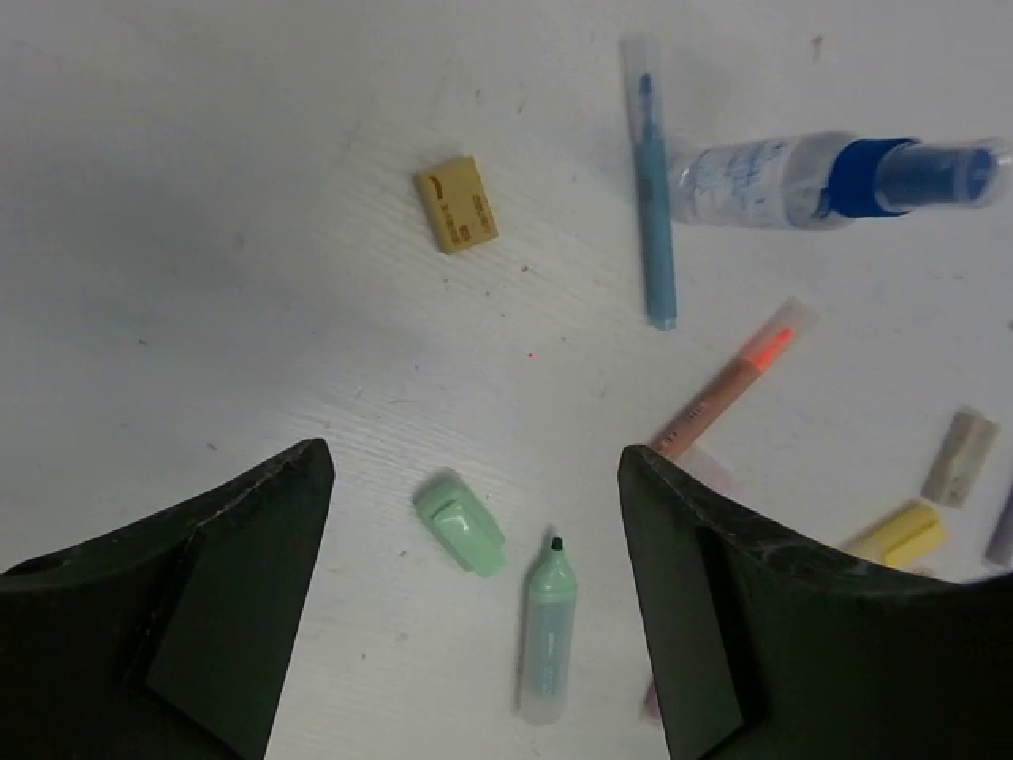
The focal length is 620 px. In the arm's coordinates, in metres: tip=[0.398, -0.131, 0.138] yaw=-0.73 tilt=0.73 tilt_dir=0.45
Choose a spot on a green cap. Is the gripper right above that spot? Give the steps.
Green cap: pixel (459, 523)
Where the gripper would land: (393, 366)
Error right in the image ≈ 0.025 m
Error up in the image ≈ -0.068 m
Image right, in the arm's axes = (cos(yaw), sin(yaw)) = (cos(-0.73), sin(-0.73)) = (0.745, -0.667)
Image up, in the arm's axes = (-sin(yaw), cos(yaw)) = (0.667, 0.745)
Move = error right × image right + error up × image up = 0.025 × (0.745, -0.667) + (-0.068) × (0.667, 0.745) = (-0.027, -0.067) m
Target = tip + move = (0.398, -0.131) + (-0.027, -0.067) = (0.371, -0.198) m
Distance to move = √((-0.027)² + (-0.067)²) = 0.072 m
Lined up (within 0.02 m)? 0.072 ≥ 0.02, so no
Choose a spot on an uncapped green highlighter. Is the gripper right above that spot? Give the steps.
Uncapped green highlighter: pixel (546, 632)
Where the gripper would land: (393, 366)
Error right in the image ≈ 0.068 m
Error up in the image ≈ -0.133 m
Image right, in the arm's axes = (cos(yaw), sin(yaw)) = (cos(-0.73), sin(-0.73)) = (0.745, -0.667)
Image up, in the arm's axes = (-sin(yaw), cos(yaw)) = (0.667, 0.745)
Move = error right × image right + error up × image up = 0.068 × (0.745, -0.667) + (-0.133) × (0.667, 0.745) = (-0.038, -0.144) m
Target = tip + move = (0.398, -0.131) + (-0.038, -0.144) = (0.360, -0.275) m
Distance to move = √((-0.038)² + (-0.144)²) = 0.149 m
Lined up (within 0.02 m)? 0.149 ≥ 0.02, so no
